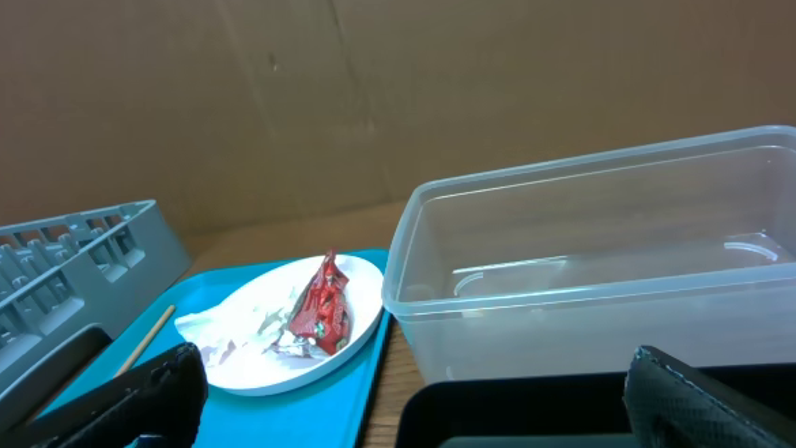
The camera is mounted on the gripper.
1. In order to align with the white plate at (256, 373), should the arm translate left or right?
Left.
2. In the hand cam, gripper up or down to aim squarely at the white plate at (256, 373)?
Down.
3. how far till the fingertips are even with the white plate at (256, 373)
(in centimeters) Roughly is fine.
21 centimeters.
